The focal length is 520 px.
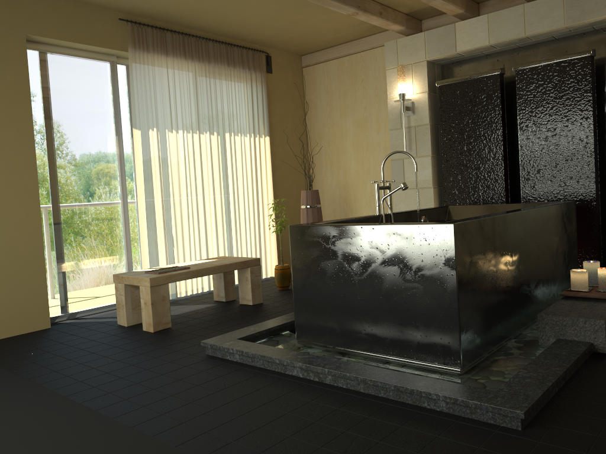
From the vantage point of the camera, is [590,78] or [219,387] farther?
[590,78]

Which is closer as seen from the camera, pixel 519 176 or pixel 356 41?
pixel 519 176

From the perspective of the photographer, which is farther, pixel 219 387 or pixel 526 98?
pixel 526 98

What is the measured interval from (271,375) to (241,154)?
3.37m

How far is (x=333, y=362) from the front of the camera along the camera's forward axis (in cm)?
264

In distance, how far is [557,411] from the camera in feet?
6.89

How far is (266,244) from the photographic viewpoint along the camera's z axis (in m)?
5.94

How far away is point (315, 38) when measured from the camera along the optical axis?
5.83 metres

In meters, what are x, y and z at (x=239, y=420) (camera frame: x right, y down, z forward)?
(-0.27, 0.85, 2.20)

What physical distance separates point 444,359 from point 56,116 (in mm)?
3672

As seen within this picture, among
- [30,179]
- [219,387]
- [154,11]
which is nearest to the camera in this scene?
[219,387]

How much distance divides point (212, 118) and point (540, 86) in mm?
3083

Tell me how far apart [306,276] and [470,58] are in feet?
10.5

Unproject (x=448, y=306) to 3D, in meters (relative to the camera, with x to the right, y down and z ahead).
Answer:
(0.70, 0.42, 2.52)

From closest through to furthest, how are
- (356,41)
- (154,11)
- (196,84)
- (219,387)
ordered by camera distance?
(219,387)
(154,11)
(196,84)
(356,41)

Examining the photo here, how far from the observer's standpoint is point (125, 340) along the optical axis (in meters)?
3.64

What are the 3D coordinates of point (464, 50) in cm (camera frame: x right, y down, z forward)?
(148, -155, 482)

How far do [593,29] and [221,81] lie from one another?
3.46 m

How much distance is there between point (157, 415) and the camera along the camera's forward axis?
2.30m

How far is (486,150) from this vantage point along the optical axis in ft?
15.7

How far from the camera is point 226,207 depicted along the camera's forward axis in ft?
18.2

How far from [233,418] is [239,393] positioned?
0.27 m

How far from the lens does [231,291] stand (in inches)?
190
